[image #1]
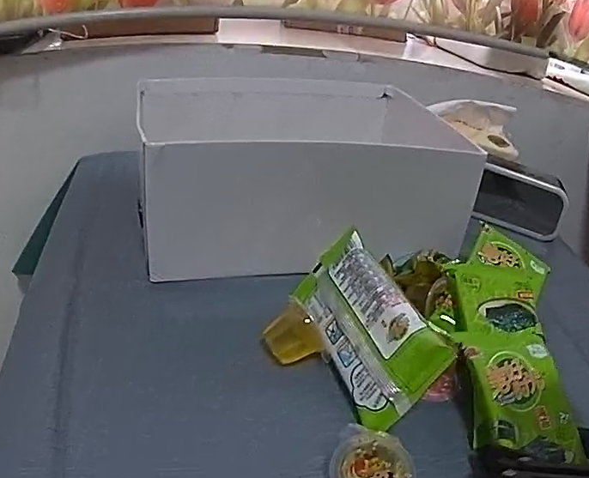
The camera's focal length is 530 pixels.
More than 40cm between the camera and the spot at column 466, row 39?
yes
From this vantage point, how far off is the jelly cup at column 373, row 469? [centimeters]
26.2cm
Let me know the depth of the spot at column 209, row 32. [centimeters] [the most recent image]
75.9cm
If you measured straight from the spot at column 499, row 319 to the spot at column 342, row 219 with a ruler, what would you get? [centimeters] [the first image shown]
15.1cm
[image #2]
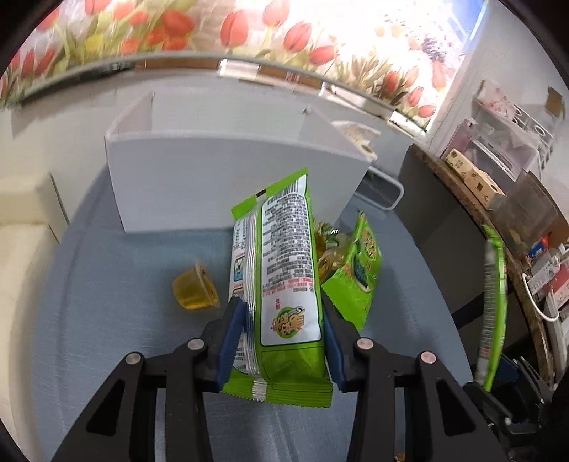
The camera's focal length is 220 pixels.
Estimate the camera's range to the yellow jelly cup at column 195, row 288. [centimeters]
17.3cm
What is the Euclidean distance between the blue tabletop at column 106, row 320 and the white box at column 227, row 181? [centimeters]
18.3cm
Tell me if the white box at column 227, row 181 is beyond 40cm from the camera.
no
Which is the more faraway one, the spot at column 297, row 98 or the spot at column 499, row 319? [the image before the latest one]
the spot at column 297, row 98
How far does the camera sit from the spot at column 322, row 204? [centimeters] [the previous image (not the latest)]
42.6cm
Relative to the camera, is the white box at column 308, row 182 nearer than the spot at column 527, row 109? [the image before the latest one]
yes
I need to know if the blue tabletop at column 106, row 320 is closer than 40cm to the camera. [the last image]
yes
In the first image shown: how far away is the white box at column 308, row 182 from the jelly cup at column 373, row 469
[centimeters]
22.6cm
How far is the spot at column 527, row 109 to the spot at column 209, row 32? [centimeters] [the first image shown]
53.1cm
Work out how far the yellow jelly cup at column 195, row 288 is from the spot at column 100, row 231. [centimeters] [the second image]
15.9cm
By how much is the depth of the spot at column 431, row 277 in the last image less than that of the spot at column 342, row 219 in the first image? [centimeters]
11.2cm
